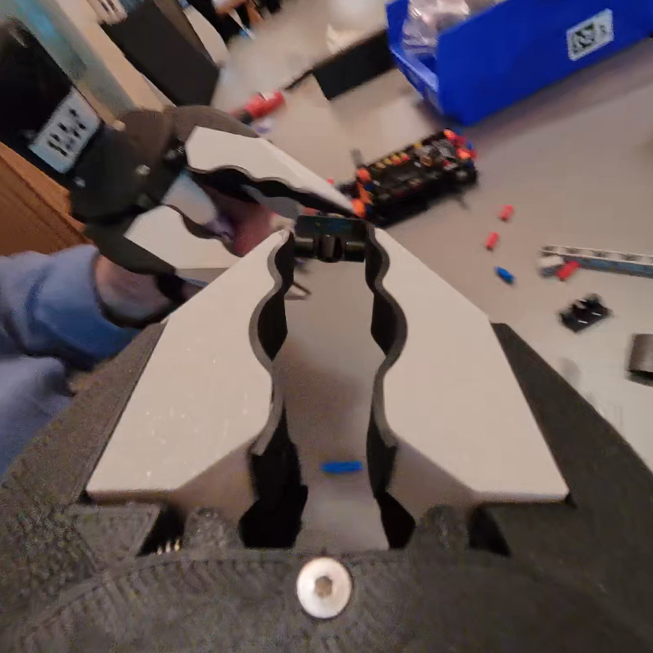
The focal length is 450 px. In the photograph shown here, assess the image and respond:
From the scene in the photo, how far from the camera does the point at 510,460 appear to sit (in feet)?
0.229

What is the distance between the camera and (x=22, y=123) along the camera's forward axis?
20.3 cm

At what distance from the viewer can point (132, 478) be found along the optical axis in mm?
67

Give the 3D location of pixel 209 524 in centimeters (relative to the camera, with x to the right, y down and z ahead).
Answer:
(-1.5, 2.5, 6.1)

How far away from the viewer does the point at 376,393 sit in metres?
0.080

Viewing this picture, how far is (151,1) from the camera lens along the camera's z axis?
1.138m

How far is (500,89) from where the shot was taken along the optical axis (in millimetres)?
426

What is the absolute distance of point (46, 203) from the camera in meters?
0.625

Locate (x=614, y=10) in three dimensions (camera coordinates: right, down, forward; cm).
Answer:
(26.8, -29.5, 38.3)

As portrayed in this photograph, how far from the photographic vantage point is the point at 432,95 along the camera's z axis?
0.442m

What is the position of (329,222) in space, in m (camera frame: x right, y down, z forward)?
(0.001, -0.036, 0.148)

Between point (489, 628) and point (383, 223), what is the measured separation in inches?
15.05

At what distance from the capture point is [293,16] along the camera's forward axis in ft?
4.394
